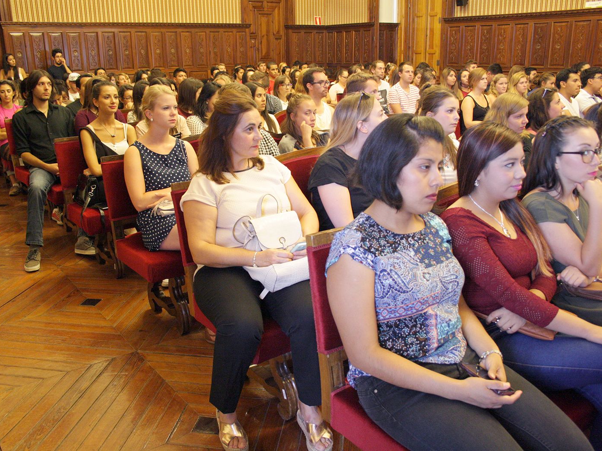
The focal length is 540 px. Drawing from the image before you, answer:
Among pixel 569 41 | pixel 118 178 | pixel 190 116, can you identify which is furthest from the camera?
pixel 569 41

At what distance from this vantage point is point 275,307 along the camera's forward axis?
2.03m

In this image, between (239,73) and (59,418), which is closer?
(59,418)

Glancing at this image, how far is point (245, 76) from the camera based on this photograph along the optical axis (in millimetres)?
7589

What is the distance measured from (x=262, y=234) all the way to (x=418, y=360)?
822 mm

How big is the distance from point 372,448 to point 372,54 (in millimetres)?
12170

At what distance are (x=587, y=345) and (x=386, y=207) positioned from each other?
0.77 m

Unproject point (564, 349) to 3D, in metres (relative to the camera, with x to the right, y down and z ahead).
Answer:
(0.80, 0.38, 1.66)

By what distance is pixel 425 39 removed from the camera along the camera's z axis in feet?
40.4

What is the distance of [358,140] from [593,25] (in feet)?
32.6

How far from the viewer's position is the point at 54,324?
302 centimetres

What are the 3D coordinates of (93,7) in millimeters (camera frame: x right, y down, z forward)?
(-4542, -4777, 11807)

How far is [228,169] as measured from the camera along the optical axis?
2251mm

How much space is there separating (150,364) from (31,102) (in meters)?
3.02

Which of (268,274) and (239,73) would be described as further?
(239,73)

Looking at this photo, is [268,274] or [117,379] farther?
[117,379]

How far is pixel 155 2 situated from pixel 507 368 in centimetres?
1274

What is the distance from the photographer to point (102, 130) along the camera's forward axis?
12.5 feet

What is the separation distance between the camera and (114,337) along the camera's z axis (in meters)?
2.89

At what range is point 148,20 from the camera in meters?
12.4

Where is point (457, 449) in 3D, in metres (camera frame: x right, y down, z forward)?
(0.37, 0.53, 1.29)

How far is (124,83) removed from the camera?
7.70m

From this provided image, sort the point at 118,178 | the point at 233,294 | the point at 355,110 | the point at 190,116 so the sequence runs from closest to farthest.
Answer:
the point at 233,294 < the point at 355,110 < the point at 118,178 < the point at 190,116
